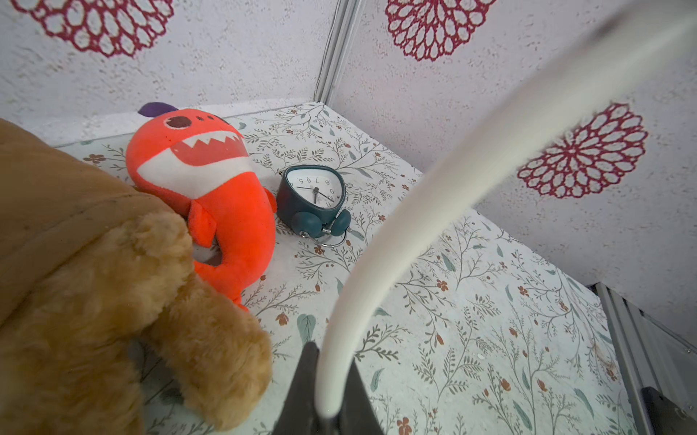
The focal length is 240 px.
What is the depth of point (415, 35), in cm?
52.4
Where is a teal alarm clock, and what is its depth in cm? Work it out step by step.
Pixel: (310, 195)
Opposite edges: (313, 165), (313, 240)
Size in the image = 240 − 165 = 75 px
Actual size ≈ 9.5 cm
Distance = focal length × actual size ÷ size in the image = 240 × 9.5 ÷ 75 = 30.4 cm
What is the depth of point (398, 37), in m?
0.544
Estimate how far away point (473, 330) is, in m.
0.302
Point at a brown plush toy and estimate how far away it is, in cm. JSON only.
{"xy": [100, 283], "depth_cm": 11.3}
